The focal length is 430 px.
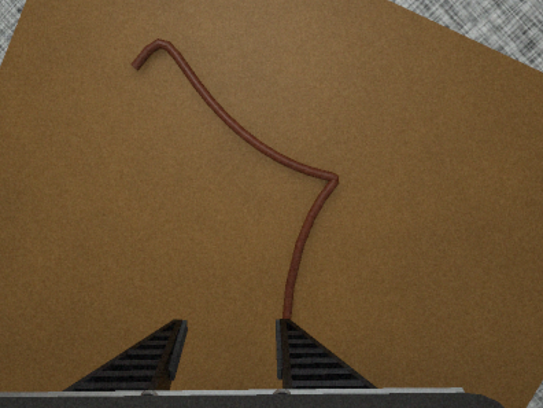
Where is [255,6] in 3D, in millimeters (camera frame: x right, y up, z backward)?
(-10, 129, -276)

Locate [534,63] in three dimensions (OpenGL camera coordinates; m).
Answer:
(0.164, 0.087, -0.265)

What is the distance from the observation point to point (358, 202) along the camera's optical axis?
284 millimetres

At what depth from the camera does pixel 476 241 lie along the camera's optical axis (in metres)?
0.28

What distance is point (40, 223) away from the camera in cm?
30.6

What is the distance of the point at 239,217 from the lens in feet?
0.96

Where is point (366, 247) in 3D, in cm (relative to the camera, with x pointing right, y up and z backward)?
(6.4, -2.9, -28.6)

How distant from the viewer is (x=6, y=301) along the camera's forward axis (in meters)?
0.32

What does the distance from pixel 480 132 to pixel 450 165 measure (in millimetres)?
27

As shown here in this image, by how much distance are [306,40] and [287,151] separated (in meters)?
0.07

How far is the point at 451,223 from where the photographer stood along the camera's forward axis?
27.9cm

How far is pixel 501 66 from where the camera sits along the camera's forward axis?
26.6 centimetres

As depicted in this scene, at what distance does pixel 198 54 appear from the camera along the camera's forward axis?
0.28 meters

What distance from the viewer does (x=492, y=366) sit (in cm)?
28.7
